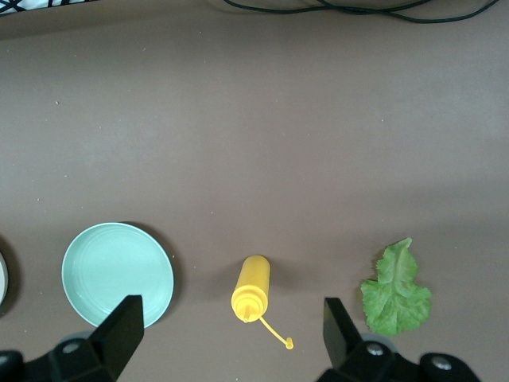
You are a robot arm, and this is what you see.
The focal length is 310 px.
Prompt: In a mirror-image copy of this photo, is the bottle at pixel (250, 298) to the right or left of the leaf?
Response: right

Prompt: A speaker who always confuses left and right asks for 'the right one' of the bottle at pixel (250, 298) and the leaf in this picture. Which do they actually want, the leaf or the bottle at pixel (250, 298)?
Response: the bottle

